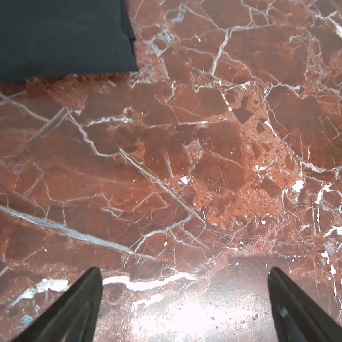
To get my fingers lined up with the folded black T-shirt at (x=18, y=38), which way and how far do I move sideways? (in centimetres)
17.4 to the left
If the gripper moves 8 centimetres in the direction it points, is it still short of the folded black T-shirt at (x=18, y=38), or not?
Yes.
